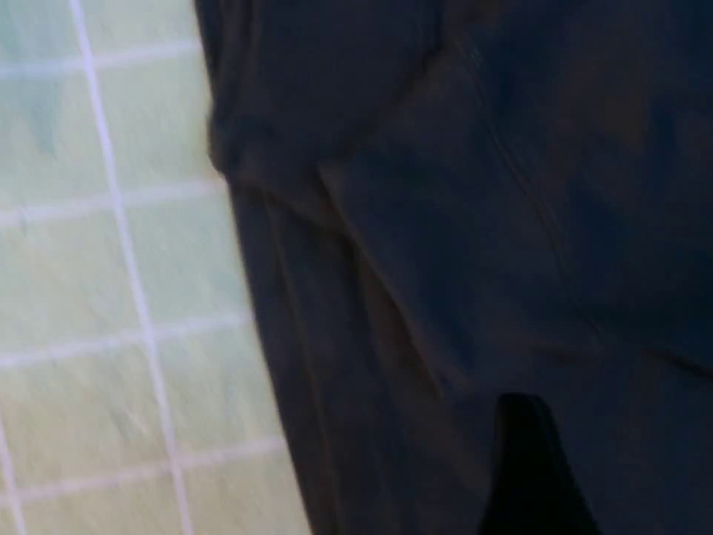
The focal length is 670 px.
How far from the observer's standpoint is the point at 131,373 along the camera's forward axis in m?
0.206

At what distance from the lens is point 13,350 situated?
0.665ft

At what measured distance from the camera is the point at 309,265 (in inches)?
8.11

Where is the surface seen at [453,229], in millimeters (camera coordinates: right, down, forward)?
(31, -12, 210)

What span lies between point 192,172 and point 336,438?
0.304 ft

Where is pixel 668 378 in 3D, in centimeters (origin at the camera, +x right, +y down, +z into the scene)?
(10.5, 3.8, 22.2)

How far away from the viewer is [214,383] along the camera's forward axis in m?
0.209

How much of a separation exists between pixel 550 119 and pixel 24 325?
6.77 inches

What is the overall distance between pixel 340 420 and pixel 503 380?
0.054 metres

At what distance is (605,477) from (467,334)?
69 mm

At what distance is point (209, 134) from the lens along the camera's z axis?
20.2 cm

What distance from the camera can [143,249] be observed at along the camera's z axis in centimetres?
20.5

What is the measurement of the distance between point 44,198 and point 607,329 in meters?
0.179

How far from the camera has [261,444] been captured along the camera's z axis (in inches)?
8.30

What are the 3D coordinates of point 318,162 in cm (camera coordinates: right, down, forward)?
(-1.1, -3.2, 20.4)

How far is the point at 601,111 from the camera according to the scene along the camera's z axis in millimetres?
215

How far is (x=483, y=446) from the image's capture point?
21.6 cm

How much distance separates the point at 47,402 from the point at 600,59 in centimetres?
20.1
